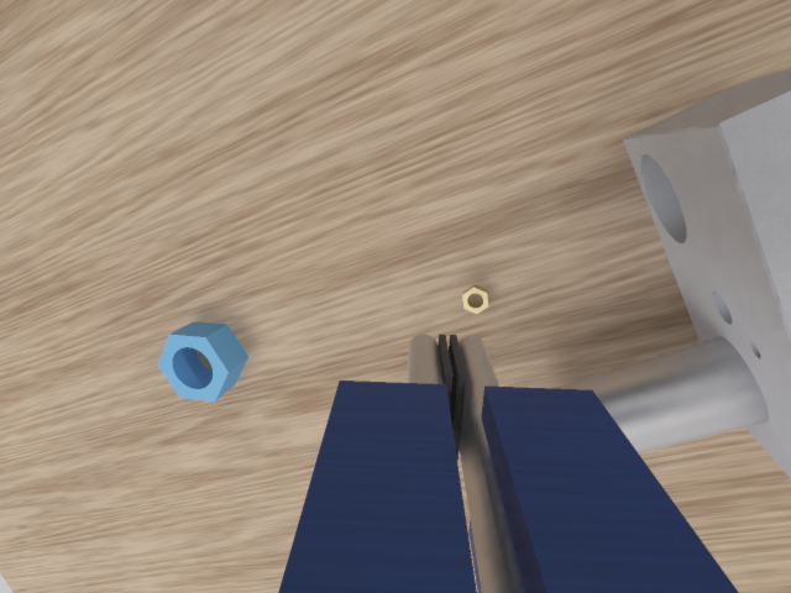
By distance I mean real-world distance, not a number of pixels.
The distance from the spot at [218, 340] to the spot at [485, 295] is 12.0 cm.
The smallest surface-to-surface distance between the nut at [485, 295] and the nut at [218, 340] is 10.7 cm.
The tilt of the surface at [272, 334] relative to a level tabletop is 0 deg.
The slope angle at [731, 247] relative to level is 90 deg.
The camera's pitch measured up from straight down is 22 deg.
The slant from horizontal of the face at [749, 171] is 0 deg.
